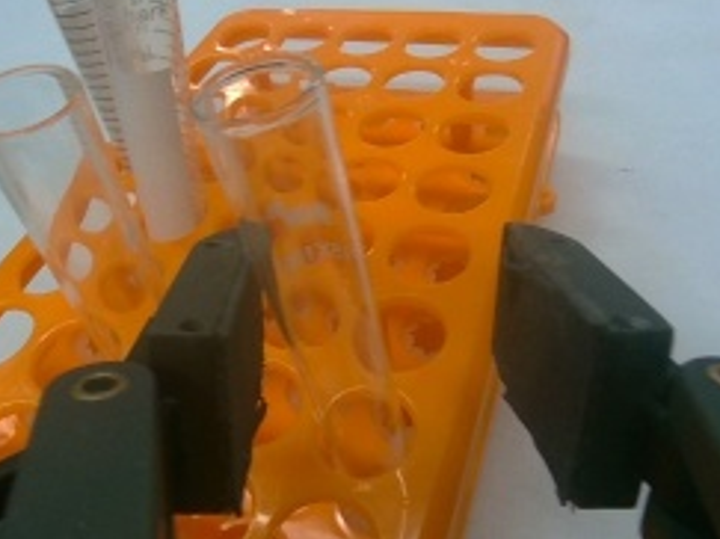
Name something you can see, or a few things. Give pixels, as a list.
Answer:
- uncapped clear tube [315,226]

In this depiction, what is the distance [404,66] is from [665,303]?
10.4 centimetres

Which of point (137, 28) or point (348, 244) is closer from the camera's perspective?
point (348, 244)

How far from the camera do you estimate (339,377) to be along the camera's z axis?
10.5cm

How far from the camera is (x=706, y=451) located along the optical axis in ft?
0.207

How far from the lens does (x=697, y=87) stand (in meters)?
0.251

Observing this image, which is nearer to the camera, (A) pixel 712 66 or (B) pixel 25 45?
(A) pixel 712 66

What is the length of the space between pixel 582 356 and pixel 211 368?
1.70 inches

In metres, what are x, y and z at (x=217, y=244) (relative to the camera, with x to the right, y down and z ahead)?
(-0.021, -0.004, 0.096)

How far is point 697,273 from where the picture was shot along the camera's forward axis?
0.633ft

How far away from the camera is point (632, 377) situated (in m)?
0.075

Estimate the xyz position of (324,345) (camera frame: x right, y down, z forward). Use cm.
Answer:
(-0.5, 1.0, 8.9)

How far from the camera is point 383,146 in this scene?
172 mm

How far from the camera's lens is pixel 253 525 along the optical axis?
10.7 cm

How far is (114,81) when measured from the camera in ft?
0.432

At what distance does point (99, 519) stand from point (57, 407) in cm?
1.9

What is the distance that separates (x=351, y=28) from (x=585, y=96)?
0.099 m

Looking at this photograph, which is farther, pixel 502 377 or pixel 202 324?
pixel 502 377
